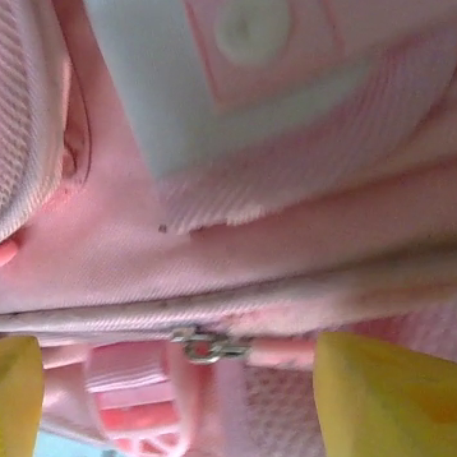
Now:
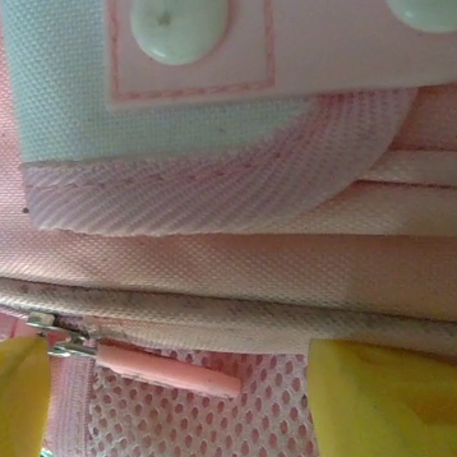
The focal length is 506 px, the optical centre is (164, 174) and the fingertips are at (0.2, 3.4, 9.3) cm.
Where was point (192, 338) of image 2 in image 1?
[330, 313]
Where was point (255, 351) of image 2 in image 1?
[399, 306]
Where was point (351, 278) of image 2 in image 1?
out of view
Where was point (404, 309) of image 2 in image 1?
out of view
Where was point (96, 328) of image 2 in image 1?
[234, 328]
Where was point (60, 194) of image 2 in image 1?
[190, 193]
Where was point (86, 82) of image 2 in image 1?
[191, 100]
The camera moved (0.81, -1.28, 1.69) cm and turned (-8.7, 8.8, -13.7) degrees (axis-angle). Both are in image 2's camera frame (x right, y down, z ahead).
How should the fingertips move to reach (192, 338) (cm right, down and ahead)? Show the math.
Match in image 1: (330, 313)
Lens distortion: small
With the camera's turn undone = (330, 313) rotated by (8.7, -8.8, 13.7) degrees = (218, 254)
Parallax in y = 254 − 338 = -84 px
Pixels from centre = 254 − 174 = 80 px
Depth = (focal length × move down − pixels from centre × move ahead) / parallax = (506 × (-1.28) − 80 × 1.69) / (-84) = (-647.68 − 135.2) / (-84) = -782.88 / (-84) = 9.3 cm
Right of the camera = (x − centre x) × depth / focal length = (192 − 164) × 9.3 / 506 = 0.5 cm
Down from the camera = (y − centre y) × depth / focal length = (338 − 174) × 9.3 / 506 = 3.0 cm
Offset = (right, down, depth) − fingertips = (0.5, 3.0, 9.3) − (0.2, 3.4, 9.3) = (0.3, -0.4, 0.0) cm
Would the fingertips close on that exact spot? yes
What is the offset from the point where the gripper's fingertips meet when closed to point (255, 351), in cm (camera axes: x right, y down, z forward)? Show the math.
Match in image 1: (399, 306)
Lens distortion: small
With the camera's turn undone = (399, 306) rotated by (8.7, -8.8, 13.7) degrees = (279, 261)
Parallax in y = 261 − 351 = -90 px
Pixels from centre = 261 − 174 = 87 px
Depth = (focal length × move down − pixels from centre × move ahead) / parallax = (506 × (-1.28) − 87 × 1.69) / (-90) = (-647.68 − 147.03) / (-90) = -794.71 / (-90) = 8.8 cm
Right of the camera = (x − centre x) × depth / focal length = (255 − 164) × 8.8 / 506 = 1.6 cm
Down from the camera = (y − centre y) × depth / focal length = (351 − 174) × 8.8 / 506 = 3.1 cm
Offset = (right, down, depth) − fingertips = (1.6, 3.1, 8.8) − (0.2, 3.4, 9.3) = (1.4, -0.3, -0.5) cm
Would the fingertips close on that exact spot? yes
